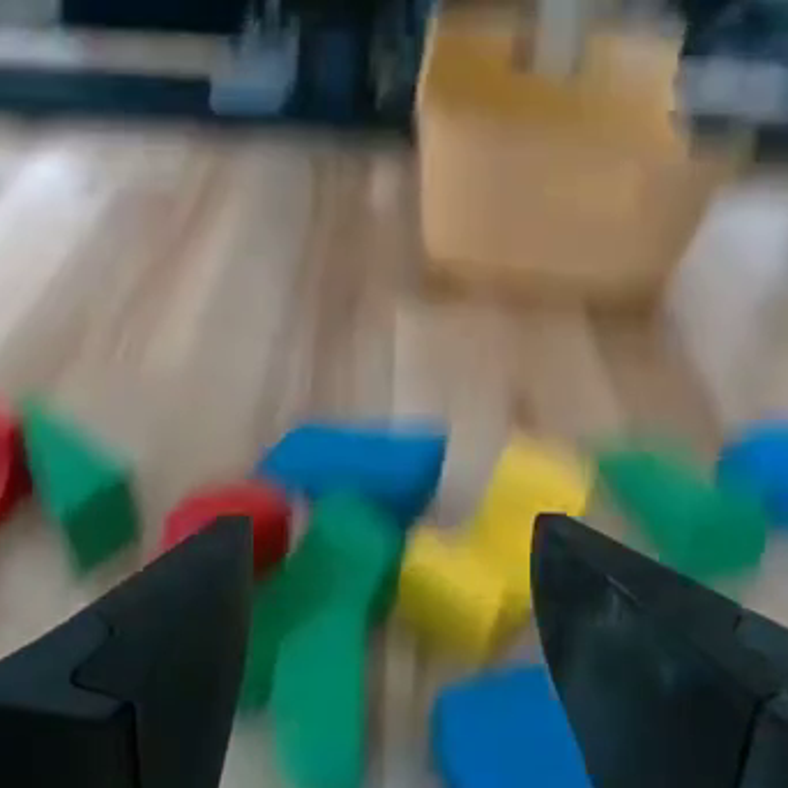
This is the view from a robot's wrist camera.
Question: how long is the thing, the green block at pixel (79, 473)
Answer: 5.5 cm

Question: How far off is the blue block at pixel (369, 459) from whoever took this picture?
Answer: 24.4 cm

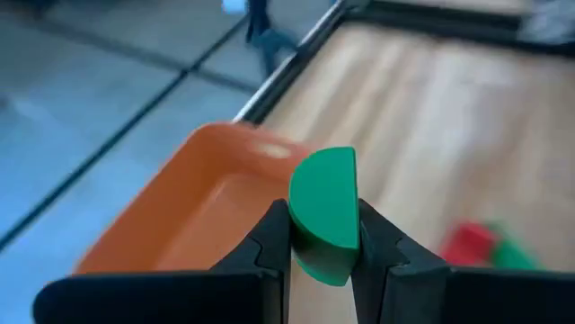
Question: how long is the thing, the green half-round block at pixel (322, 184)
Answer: 4.9 cm

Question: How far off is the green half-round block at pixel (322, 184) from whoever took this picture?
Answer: 9.8 cm

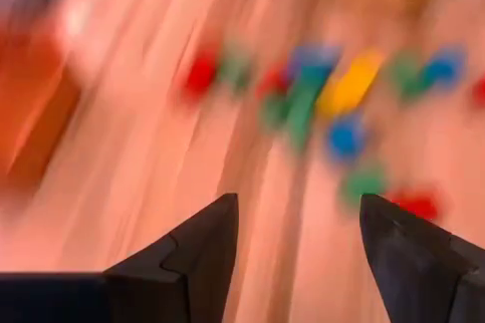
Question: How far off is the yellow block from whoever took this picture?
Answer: 35.0 cm

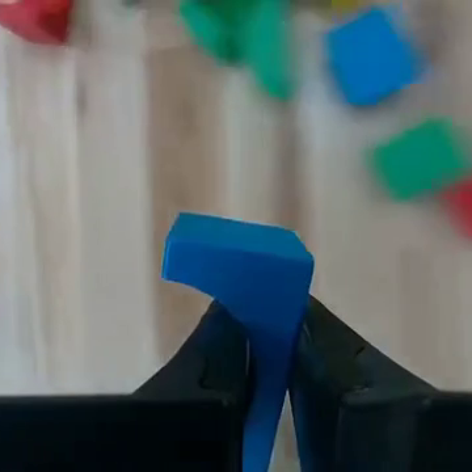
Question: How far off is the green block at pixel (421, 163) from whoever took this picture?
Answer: 19.6 cm

